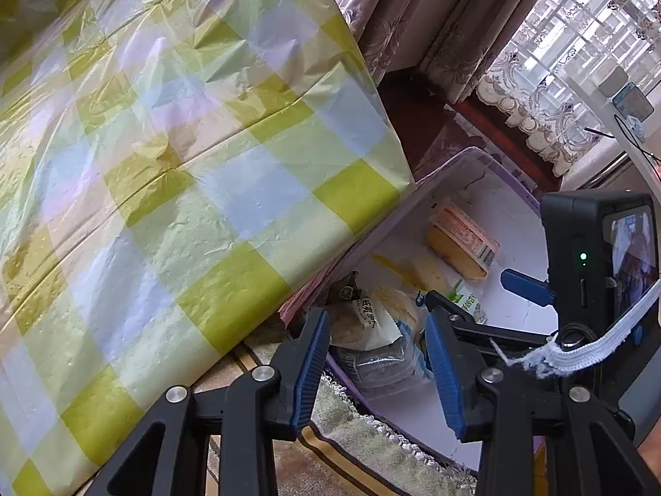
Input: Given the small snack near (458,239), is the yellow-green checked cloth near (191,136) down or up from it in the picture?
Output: up
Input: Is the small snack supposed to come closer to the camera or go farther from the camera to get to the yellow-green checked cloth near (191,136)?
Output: closer
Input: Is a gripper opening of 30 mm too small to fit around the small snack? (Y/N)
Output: Y.
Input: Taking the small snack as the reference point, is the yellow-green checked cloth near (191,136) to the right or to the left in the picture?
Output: left
